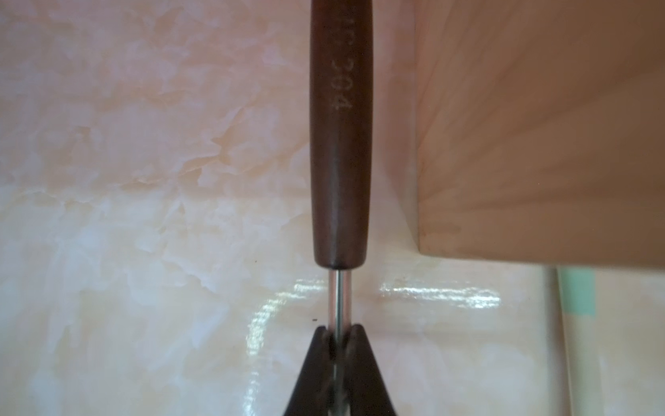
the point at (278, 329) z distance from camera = 5.5 inches
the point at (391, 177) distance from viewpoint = 5.8 inches
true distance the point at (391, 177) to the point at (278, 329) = 3.7 inches
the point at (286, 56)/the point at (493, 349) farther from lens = the point at (286, 56)
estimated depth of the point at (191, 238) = 6.0 inches
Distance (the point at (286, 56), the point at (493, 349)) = 7.4 inches
